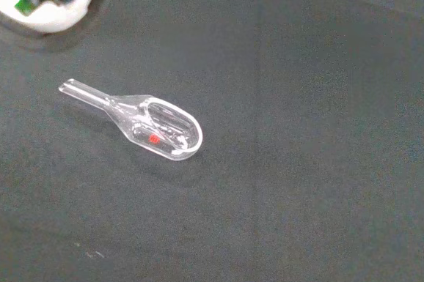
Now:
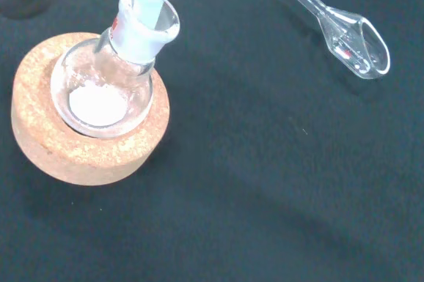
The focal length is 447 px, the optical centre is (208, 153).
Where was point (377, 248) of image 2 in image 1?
out of view
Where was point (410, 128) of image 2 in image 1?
[249, 197]
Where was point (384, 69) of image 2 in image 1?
[196, 143]
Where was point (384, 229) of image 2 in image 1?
out of view
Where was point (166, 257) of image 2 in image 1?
out of view
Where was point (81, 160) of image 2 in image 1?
out of view
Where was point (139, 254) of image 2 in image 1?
out of view
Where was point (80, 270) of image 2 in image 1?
out of view
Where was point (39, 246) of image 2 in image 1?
out of view
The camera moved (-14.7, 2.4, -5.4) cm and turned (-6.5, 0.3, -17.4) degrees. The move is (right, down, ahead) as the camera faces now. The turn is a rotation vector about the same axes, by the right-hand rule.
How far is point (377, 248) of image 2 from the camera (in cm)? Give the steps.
In image 1: out of view, so can't triangulate
Depth ≈ 31.3 cm
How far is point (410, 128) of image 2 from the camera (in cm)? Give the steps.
In image 1: (249, 197)
Lens distortion: small
Without the rotation = (249, 197) rotated by (6.5, -0.3, 17.4) degrees = (239, 157)
Shift in x = 239 − 410 = -171 px
Pixels from centre = 239 − 208 = 31 px
Depth = (focal length × move right − pixels from centre × move ahead) / shift = (447 × (-14.7) − 31 × (-5.4)) / (-171) = (-6570.9 − (-167.4)) / (-171) = -6403.5 / (-171) = 37.4 cm
